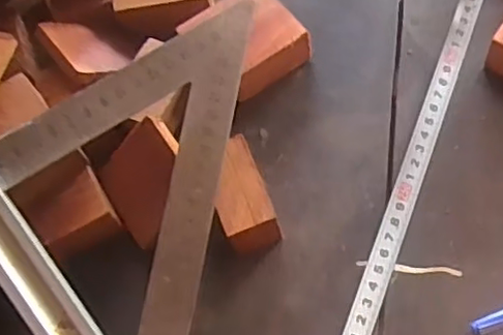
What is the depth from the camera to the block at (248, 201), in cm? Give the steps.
Edge pixels: (229, 138), (271, 248)
Real size across the view: about 6.6 cm
Size in the image = sqrt((271 - 229)^2 + (248 - 138)^2) = 118 px
Focal length: about 650 px
Depth = focal length * real size / size in the image = 650 * 6.6 / 118 = 36.4 cm
